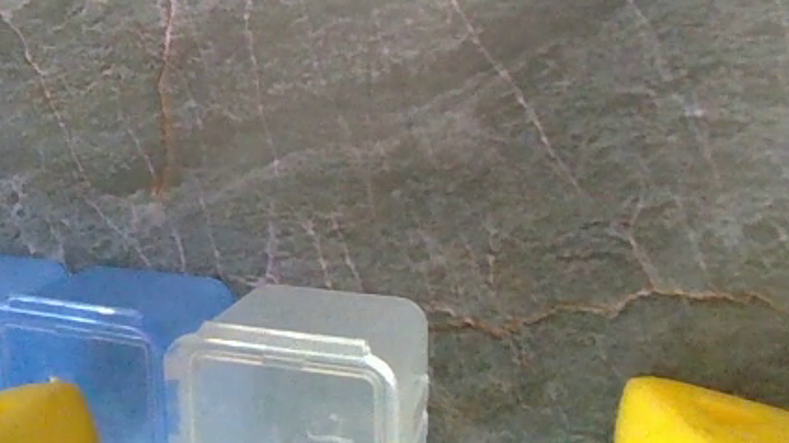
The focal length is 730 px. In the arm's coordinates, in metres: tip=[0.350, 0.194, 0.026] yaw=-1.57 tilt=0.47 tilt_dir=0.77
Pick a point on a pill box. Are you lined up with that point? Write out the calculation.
Pill box: pixel (300, 386)
Spot straight below the gripper: (351, 412)
Gap right in the image ≈ -0.003 m
Gap up in the image ≈ 0.007 m
Image right, in the arm's axes = (cos(yaw), sin(yaw)) = (cos(-1.57), sin(-1.57)) = (0.001, -1.000)
Image up, in the arm's axes = (-sin(yaw), cos(yaw)) = (1.000, 0.001)
Move = gap right × image right + gap up × image up = -0.003 × (0.001, -1.000) + 0.007 × (1.000, 0.001) = (0.007, 0.003) m
New position = tip + move = (0.350, 0.194) + (0.007, 0.003) = (0.357, 0.197) m
Length of the move = √(0.007² + 0.003²) = 0.008 m
Lined up (within 0.02 m)? 0.008 < 0.02, so yes
